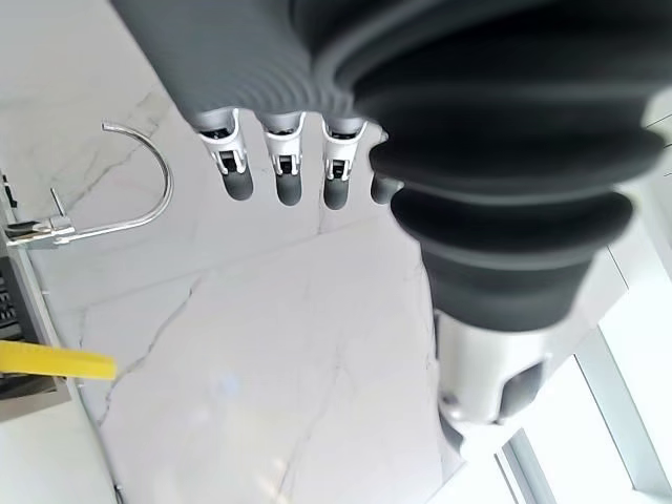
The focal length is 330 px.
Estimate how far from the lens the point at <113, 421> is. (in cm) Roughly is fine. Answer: About 63 cm
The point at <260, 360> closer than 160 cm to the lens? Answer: Yes
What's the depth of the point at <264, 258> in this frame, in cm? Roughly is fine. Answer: About 85 cm
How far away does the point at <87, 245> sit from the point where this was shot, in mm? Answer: About 678 mm
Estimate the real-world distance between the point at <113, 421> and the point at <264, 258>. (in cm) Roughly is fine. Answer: About 45 cm
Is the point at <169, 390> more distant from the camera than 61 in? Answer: No
